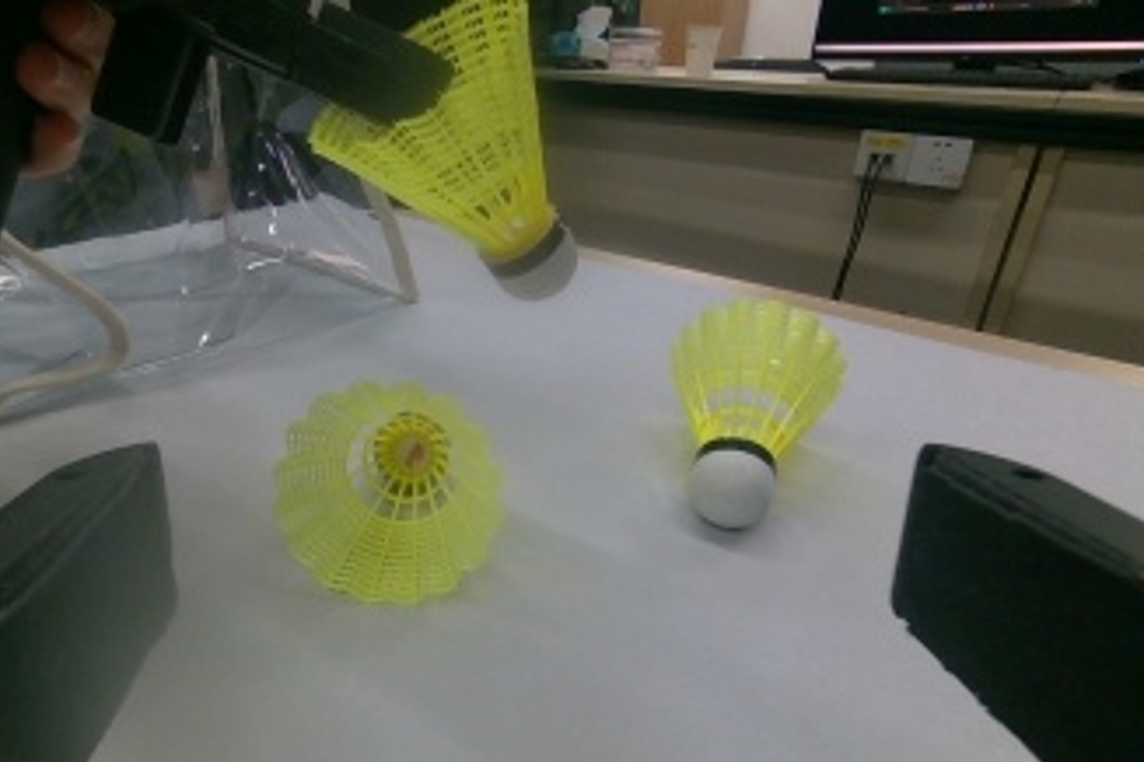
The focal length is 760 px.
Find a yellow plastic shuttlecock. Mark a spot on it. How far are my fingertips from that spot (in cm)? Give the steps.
Where the fingertips would meet: pixel (523, 476), depth ≈ 11.2 cm
Yellow plastic shuttlecock: pixel (757, 354), depth ≈ 27.6 cm
Forward = object depth - fingertip depth = 27.6 - 11.2 = 16.4 cm
Right of the fingertips ≈ 9.8 cm
Down from the fingertips ≈ -3.2 cm
Total distance = √(forward² + right² + down²) = √(16.4² + 9.8² + (-3.2)²) = 19.4 cm
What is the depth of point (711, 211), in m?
1.662
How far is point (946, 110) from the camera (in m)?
1.324
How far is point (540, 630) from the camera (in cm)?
21.2
